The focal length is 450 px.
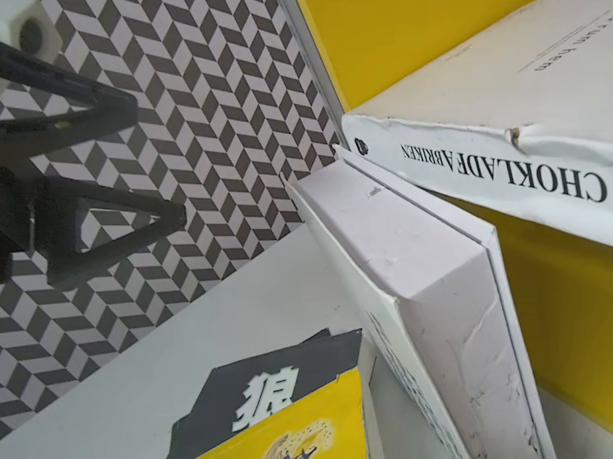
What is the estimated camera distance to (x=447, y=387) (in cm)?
16.5

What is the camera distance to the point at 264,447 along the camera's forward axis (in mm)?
255

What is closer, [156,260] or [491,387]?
[491,387]

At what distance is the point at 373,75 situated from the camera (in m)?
0.31

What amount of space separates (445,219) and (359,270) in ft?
0.14

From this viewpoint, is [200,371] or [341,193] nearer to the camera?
[341,193]

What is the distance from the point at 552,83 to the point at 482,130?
39 mm

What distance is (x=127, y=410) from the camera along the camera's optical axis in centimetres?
47.9

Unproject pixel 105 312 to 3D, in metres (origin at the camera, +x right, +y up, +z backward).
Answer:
(-0.242, -0.103, -0.645)

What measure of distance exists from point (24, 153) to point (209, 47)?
47.8 centimetres

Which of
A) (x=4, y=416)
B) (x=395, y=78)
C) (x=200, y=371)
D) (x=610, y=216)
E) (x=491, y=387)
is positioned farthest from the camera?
(x=4, y=416)

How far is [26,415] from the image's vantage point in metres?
0.62

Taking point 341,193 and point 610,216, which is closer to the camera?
point 610,216

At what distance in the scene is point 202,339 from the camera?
52.3 cm

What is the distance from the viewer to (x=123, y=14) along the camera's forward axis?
0.61m

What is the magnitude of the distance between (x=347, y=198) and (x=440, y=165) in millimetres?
65

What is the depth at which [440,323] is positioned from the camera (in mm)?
156

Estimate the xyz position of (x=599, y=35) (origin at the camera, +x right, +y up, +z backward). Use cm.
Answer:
(14.4, 9.1, -19.8)

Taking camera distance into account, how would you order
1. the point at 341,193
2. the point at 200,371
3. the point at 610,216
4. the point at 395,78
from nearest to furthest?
the point at 610,216
the point at 341,193
the point at 395,78
the point at 200,371

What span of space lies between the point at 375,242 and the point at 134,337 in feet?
1.79

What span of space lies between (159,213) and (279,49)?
19.07 inches

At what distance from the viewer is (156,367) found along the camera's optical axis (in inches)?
20.49

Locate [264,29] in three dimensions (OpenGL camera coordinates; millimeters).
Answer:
(-49, 265, -692)
